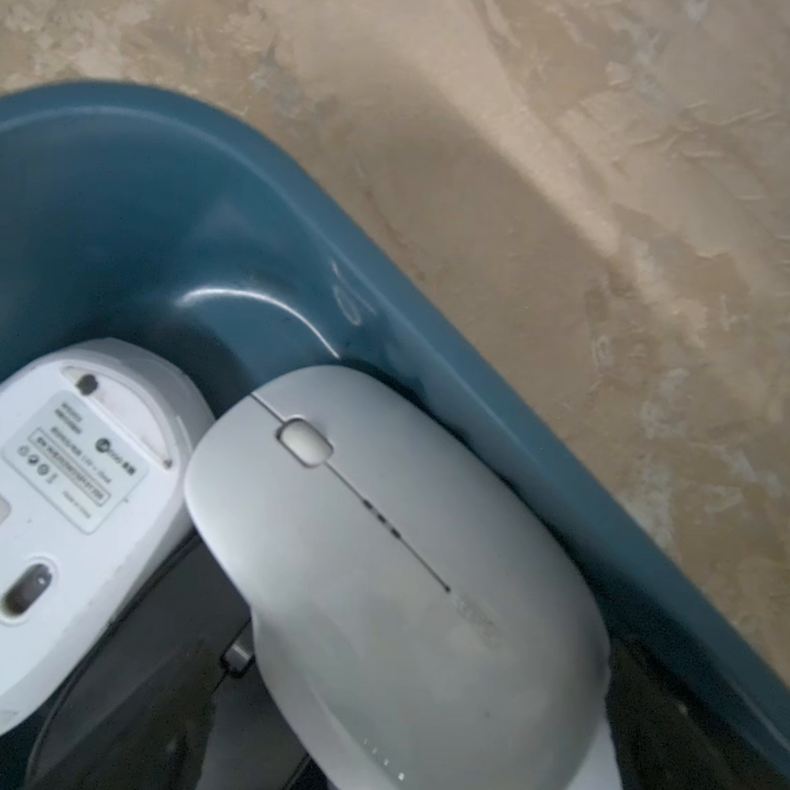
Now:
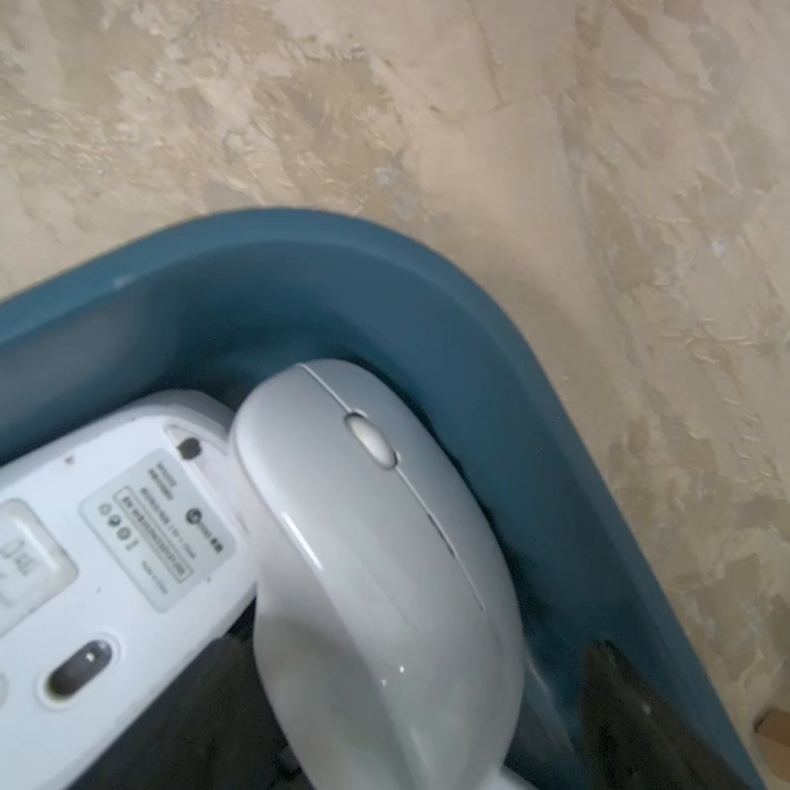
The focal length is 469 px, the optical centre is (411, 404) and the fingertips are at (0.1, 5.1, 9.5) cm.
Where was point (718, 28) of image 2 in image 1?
out of view
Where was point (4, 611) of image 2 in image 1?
out of view
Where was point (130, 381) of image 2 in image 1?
[36, 336]
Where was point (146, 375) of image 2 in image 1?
[51, 328]
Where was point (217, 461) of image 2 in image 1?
[116, 393]
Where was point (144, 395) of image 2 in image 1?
[54, 350]
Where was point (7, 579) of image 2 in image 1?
out of view
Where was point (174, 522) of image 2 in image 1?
[86, 453]
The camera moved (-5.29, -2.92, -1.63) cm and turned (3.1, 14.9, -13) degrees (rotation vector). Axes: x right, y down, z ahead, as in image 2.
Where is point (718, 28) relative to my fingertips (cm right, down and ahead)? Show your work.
Same point in image 1: out of view, so can't triangulate
Depth ≈ 19.4 cm
Right of the camera ≈ 12.7 cm
Down from the camera ≈ -14.5 cm
From the fingertips = (right, down, depth) − fingertips = (12.7, -14.5, 19.4) − (0.1, 5.1, 9.5) = (12.6, -19.6, 9.9) cm
Would closing now pinch that exact spot? no
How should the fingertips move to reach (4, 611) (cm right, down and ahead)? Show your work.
Same point in image 1: out of view, so can't triangulate
Depth ≈ 9.1 cm
Right of the camera ≈ -7.9 cm
Down from the camera ≈ 3.8 cm
From the fingertips = (right, down, depth) − fingertips = (-7.9, 3.8, 9.1) − (0.1, 5.1, 9.5) = (-8.0, -1.3, -0.4) cm
Would closing now pinch that exact spot? no
